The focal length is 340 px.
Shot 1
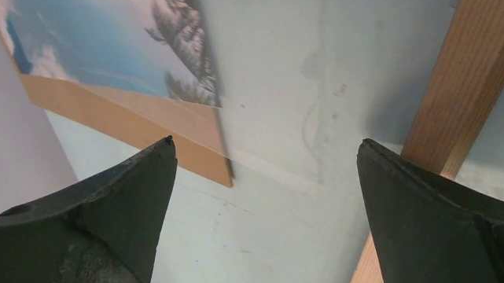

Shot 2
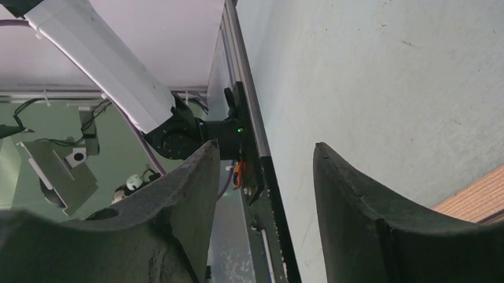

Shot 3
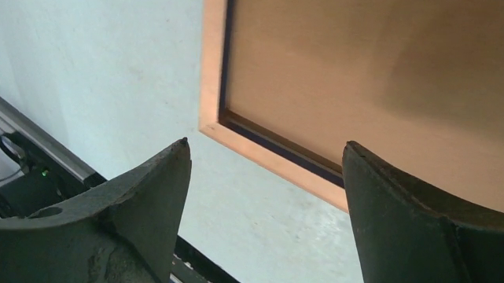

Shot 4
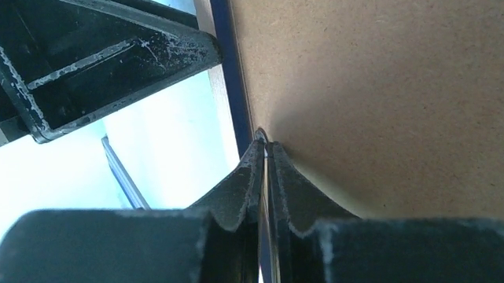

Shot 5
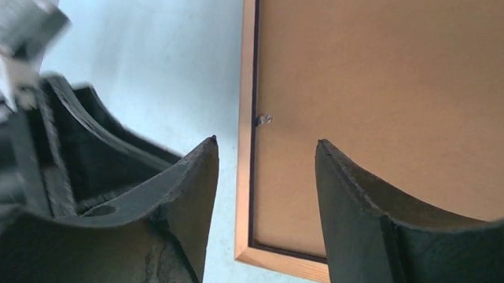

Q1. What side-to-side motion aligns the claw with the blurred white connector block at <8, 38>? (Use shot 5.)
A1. 151 mm to the left to line up with the blurred white connector block at <8, 38>.

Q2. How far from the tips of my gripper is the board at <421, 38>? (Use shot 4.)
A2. About 83 mm straight-line.

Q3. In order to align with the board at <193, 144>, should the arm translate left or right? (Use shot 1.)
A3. Left.

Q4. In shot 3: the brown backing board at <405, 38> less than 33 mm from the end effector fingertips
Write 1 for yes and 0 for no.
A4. 0

